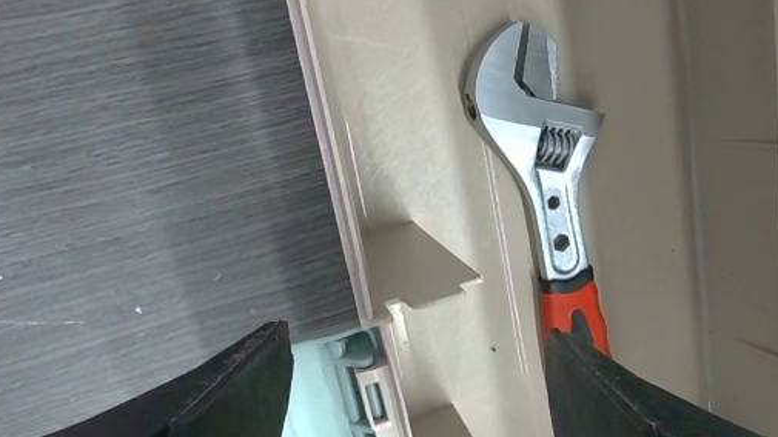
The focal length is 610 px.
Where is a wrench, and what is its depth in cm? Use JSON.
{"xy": [543, 136], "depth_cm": 28.2}
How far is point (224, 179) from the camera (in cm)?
26.4
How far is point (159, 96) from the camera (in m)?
0.249
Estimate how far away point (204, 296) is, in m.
0.274
